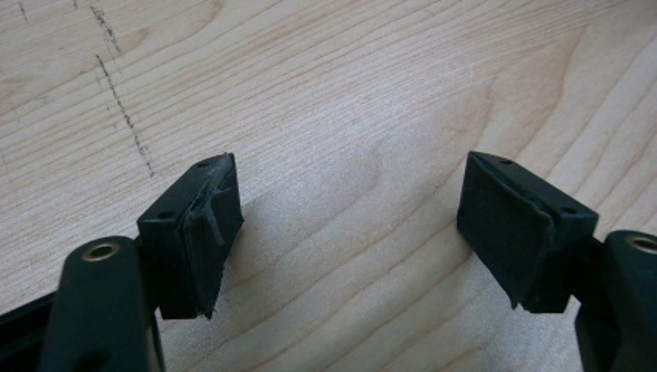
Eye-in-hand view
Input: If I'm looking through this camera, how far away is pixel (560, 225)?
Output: About 63 millimeters
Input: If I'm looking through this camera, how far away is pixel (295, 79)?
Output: About 130 millimeters
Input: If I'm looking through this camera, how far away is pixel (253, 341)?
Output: About 90 millimeters
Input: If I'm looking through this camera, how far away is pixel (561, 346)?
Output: About 91 millimeters
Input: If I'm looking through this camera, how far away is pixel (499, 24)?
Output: About 146 millimeters
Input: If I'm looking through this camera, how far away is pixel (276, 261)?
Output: About 100 millimeters
